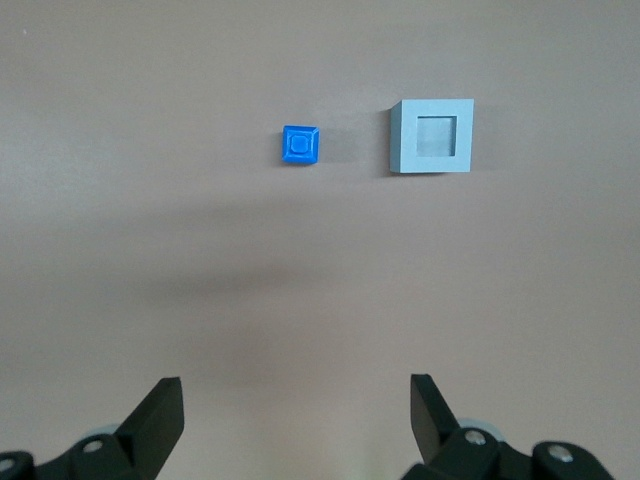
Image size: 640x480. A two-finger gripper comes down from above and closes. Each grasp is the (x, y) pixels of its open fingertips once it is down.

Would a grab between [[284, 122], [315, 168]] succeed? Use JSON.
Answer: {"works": true}

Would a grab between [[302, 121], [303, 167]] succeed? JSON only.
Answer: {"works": true}

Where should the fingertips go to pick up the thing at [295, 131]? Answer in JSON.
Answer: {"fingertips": [[277, 144], [325, 145]]}

